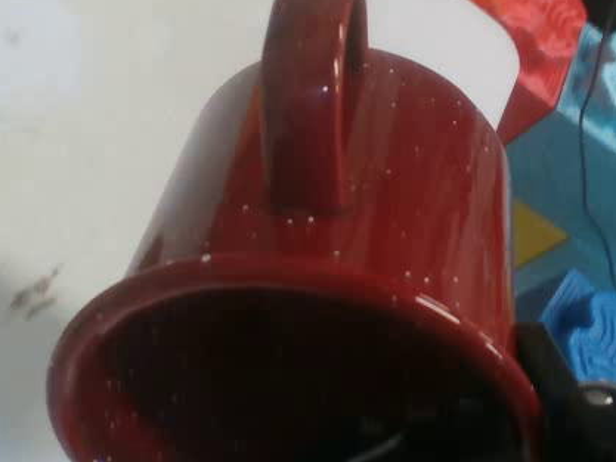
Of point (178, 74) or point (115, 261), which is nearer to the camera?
point (115, 261)

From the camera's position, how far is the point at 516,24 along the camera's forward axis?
915mm

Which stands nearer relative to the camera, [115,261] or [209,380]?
[209,380]

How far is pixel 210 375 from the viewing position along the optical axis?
20.4cm

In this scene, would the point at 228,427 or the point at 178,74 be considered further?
the point at 178,74

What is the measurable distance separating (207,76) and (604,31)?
625 mm

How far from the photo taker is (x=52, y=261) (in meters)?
0.36

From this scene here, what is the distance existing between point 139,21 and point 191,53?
1.11 inches

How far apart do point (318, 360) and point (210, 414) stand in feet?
0.09

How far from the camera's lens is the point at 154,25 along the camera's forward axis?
0.44 m

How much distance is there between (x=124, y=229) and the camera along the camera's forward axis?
385 millimetres

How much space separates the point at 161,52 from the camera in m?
0.43

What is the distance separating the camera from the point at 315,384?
21.2cm

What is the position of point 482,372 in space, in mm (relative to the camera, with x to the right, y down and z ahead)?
(28, 22, 140)

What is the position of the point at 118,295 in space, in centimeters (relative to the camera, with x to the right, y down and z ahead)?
(-3.0, 1.0, 14.3)

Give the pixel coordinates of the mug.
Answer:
(313, 318)

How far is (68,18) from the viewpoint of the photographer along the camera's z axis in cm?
41.6

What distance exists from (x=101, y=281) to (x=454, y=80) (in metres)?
0.25
